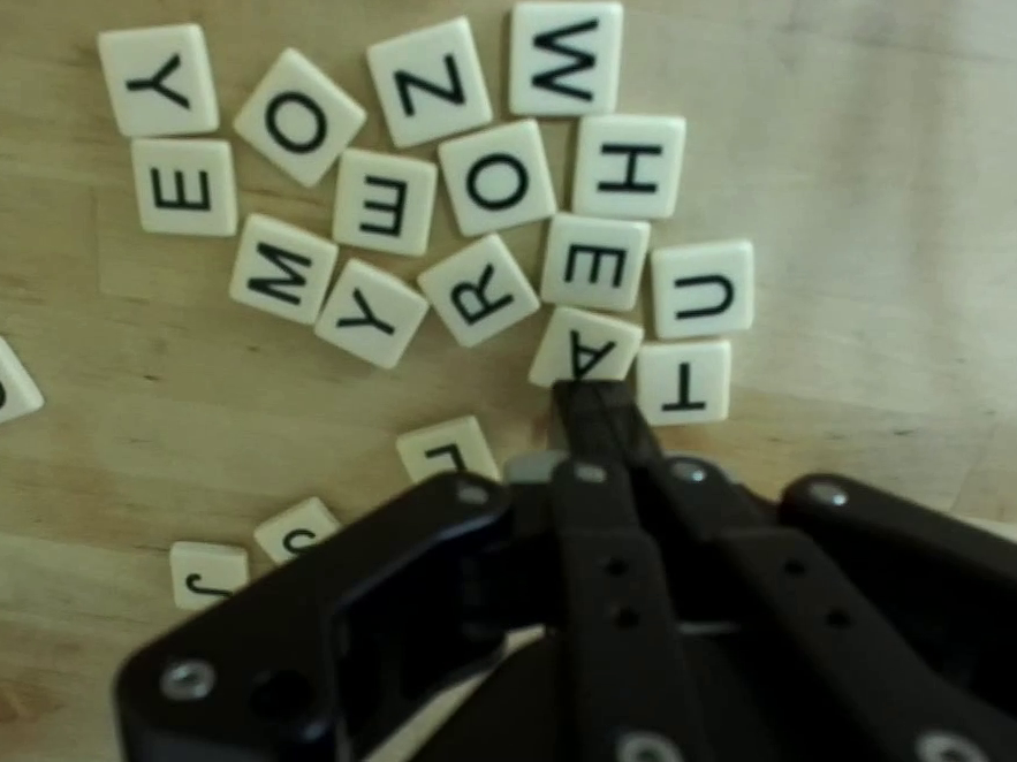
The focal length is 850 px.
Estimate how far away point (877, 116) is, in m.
0.152
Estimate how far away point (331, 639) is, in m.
0.093
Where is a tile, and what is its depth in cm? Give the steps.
Position in the image: (301, 119)
Opposite edges: (258, 85), (341, 152)
Size in the image = sqrt((341 - 258)^2 + (152 - 85)^2) = 107 px
True size ≈ 1.9 cm
Distance from the camera = focal length * true size / size in the image = 850 * 1.9 / 107 = 15.1 cm
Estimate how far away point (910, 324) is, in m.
0.169
